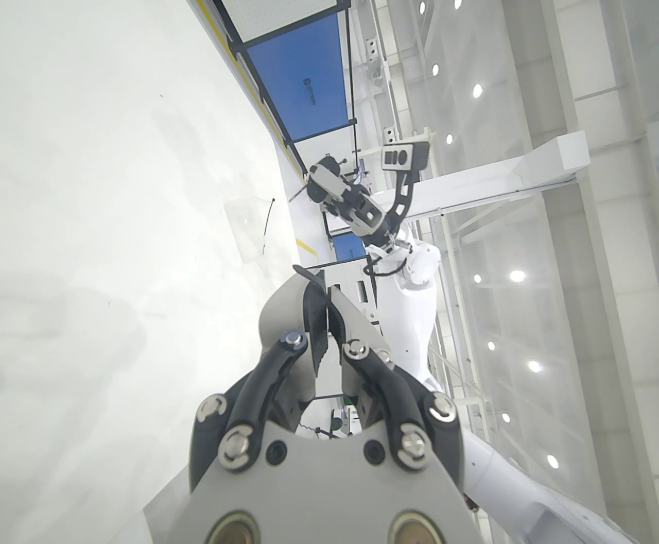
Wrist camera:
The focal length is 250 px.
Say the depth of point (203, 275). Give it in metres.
Around 0.266 metres.
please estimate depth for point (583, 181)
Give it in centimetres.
The camera is 276.4 centimetres from point (583, 181).
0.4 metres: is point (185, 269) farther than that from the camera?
No
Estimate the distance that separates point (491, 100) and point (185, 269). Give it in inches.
My estimate is 207.5 inches.
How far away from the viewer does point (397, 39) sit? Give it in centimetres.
It's 487.2 centimetres away.
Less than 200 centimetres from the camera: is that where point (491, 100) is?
No
